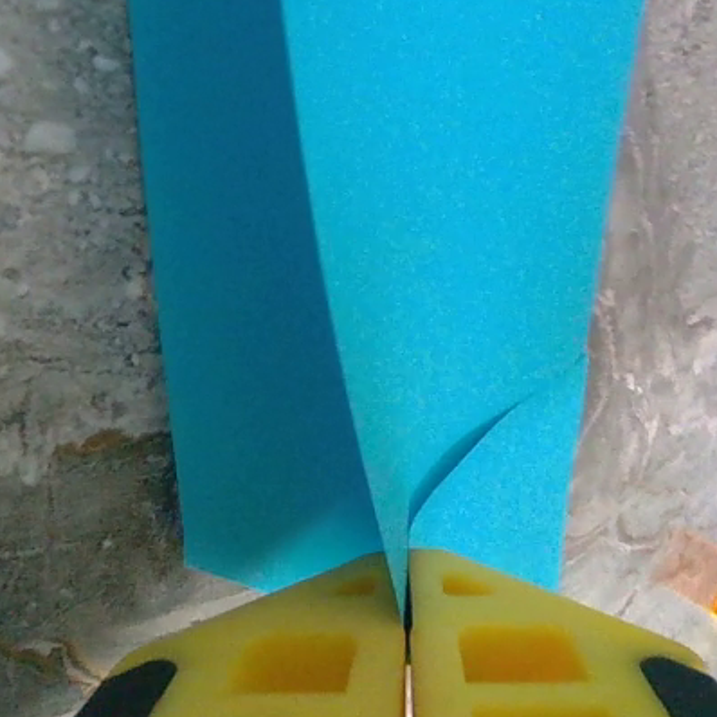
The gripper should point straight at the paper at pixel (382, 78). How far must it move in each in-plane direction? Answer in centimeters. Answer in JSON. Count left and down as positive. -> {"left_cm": 0.3, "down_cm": -6.1}
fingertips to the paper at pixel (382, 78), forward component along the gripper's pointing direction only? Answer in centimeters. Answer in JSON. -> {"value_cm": 2.5}
